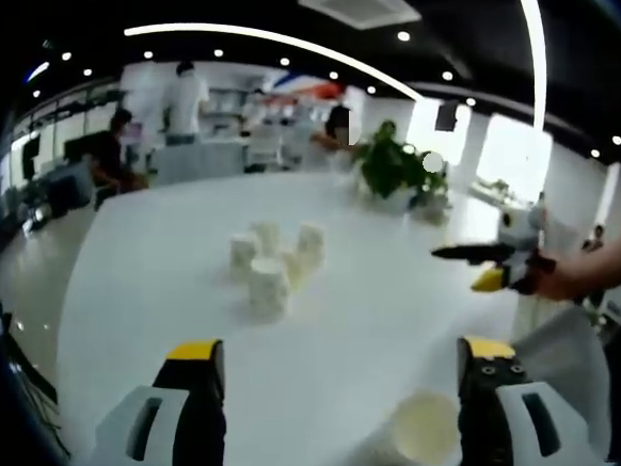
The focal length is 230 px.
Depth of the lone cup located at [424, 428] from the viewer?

4.5 inches

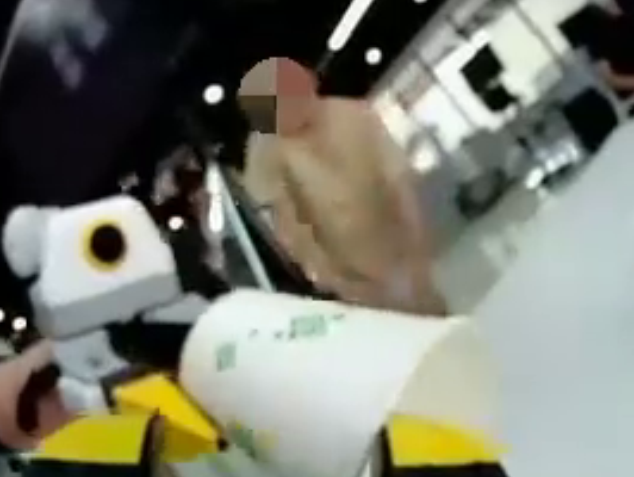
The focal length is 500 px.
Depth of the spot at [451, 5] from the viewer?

211.9 inches

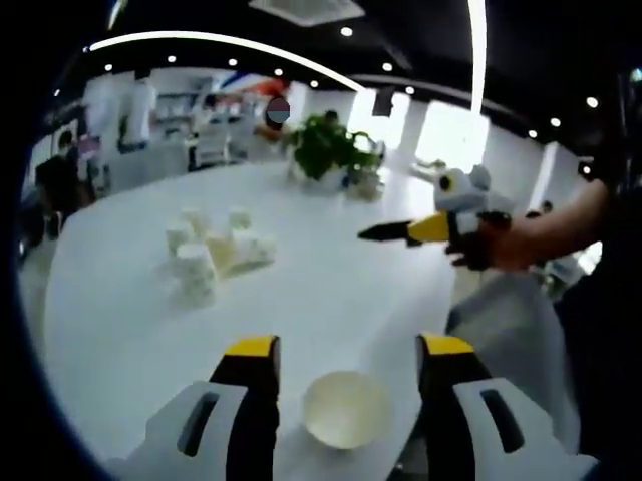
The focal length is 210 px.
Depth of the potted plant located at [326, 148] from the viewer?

27.6 inches

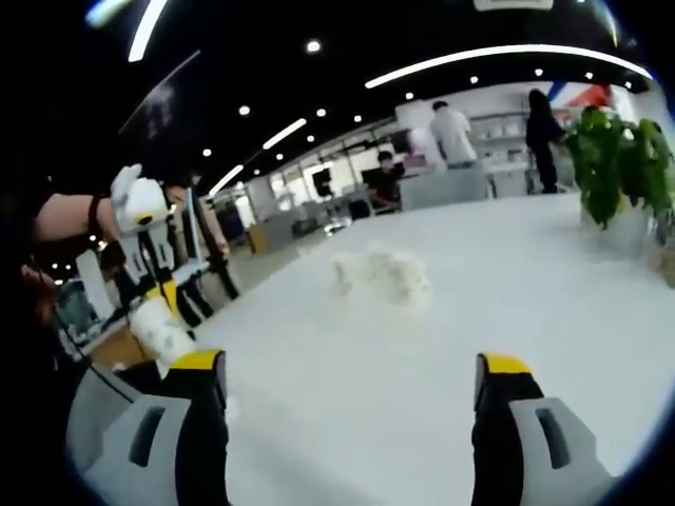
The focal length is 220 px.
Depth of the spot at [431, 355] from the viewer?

9.9 inches

